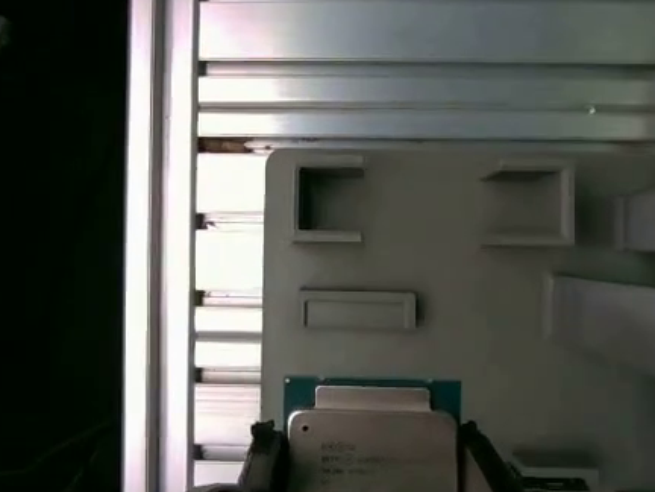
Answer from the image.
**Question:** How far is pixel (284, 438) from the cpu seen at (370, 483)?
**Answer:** The distance is about 24 millimeters.

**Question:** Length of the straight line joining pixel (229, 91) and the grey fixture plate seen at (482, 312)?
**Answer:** It's about 171 millimeters.

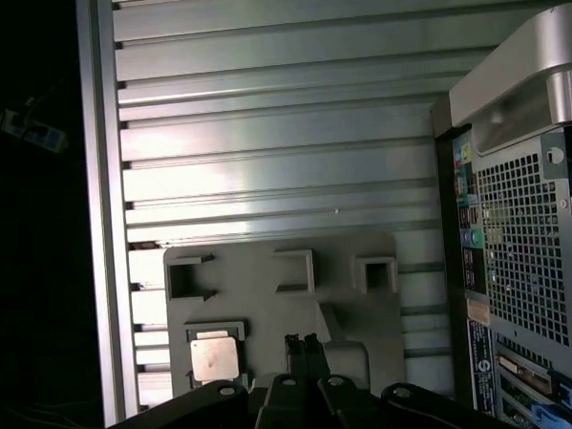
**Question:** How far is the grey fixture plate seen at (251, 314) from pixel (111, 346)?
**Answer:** The distance is about 143 millimeters.

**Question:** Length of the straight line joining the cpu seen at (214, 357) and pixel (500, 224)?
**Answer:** It's about 257 millimeters.

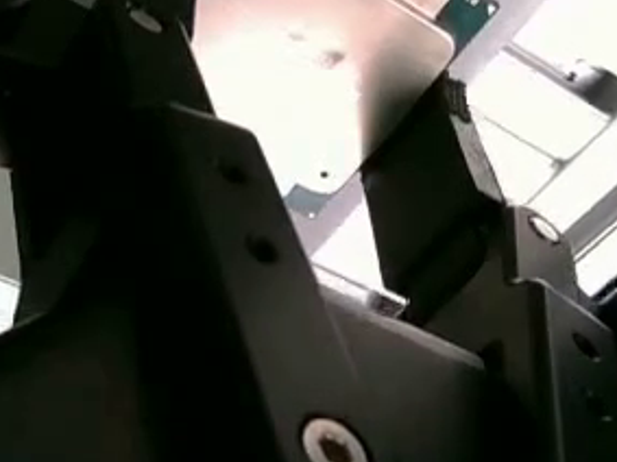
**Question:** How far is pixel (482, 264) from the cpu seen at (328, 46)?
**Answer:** The distance is about 44 millimeters.

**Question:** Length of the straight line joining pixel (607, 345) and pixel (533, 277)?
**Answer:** It's about 13 millimeters.

